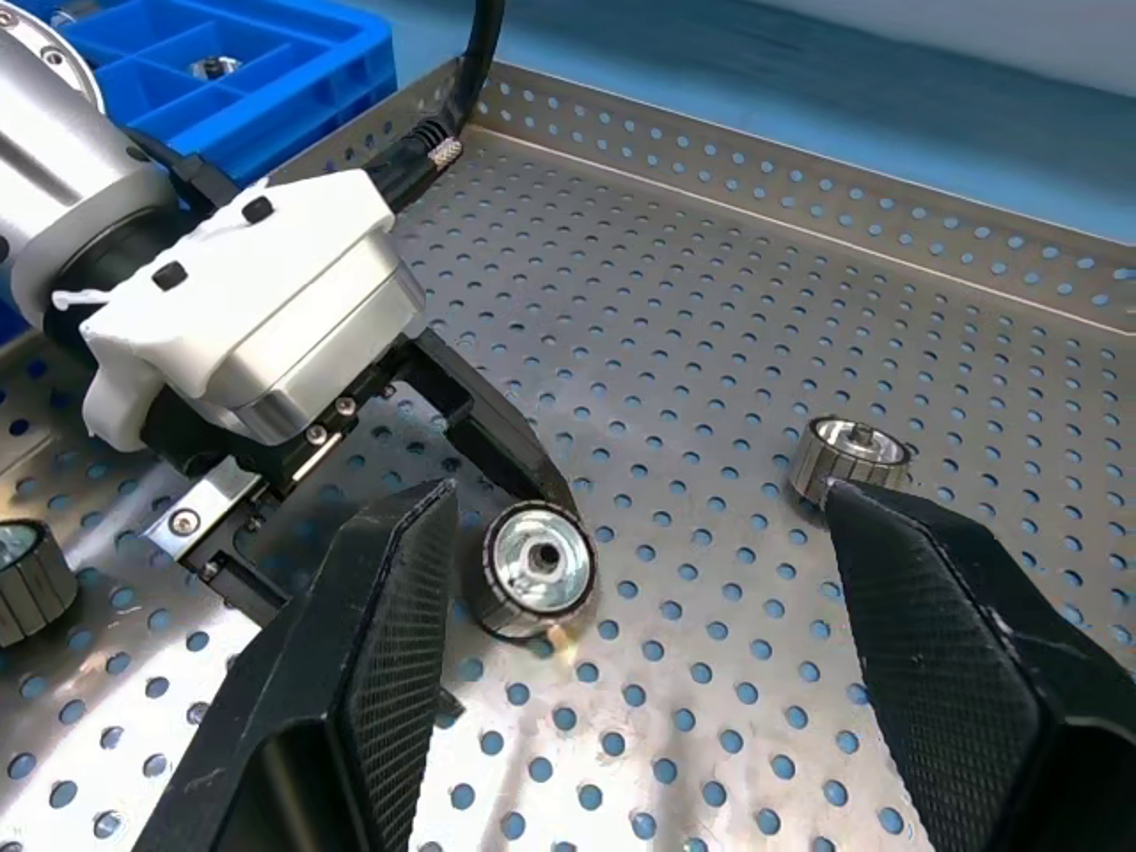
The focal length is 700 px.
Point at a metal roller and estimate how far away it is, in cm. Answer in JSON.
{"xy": [838, 448], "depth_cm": 24.5}
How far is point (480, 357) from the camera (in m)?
0.29
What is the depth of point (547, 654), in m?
0.21
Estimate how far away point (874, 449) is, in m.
0.25
